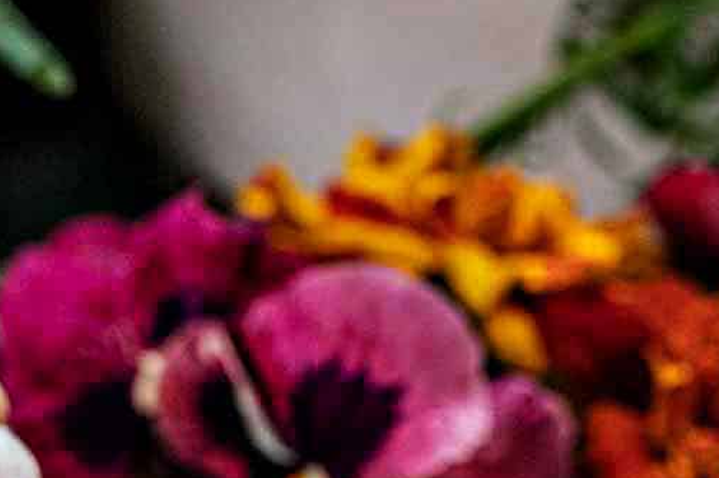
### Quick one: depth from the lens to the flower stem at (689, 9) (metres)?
0.642m

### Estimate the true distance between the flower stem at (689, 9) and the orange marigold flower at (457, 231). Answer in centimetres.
6.2cm

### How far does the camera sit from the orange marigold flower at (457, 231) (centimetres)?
61.3cm

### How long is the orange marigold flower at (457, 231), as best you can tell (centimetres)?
6.0cm

